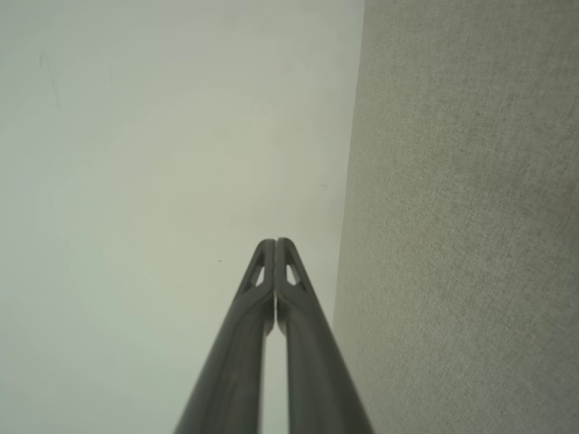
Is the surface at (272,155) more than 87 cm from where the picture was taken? no
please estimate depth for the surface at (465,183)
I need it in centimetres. 18.6 cm
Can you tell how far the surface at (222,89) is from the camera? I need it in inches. 20.5 in
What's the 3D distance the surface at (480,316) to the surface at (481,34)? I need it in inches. 6.5 in
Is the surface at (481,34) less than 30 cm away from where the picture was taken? yes
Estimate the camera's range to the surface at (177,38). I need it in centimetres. 50.6 cm
